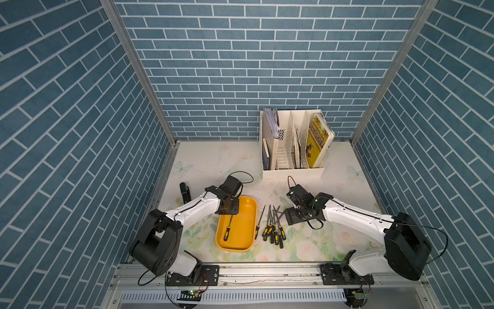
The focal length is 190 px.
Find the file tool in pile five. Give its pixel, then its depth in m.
(280, 239), 0.837 m
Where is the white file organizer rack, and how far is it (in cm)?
(293, 146), 93.4 cm
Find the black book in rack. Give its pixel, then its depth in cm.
(266, 161), 93.3 cm
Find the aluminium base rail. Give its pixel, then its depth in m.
(280, 282), 0.742 m
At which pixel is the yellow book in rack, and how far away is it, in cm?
(320, 136), 94.1 cm
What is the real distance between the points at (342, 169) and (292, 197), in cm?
54.8
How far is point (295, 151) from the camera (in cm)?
96.3
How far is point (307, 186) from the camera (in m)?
1.01
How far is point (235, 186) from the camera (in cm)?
73.1
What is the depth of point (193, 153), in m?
1.17
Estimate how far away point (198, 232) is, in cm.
86.4
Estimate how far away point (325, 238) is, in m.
0.85
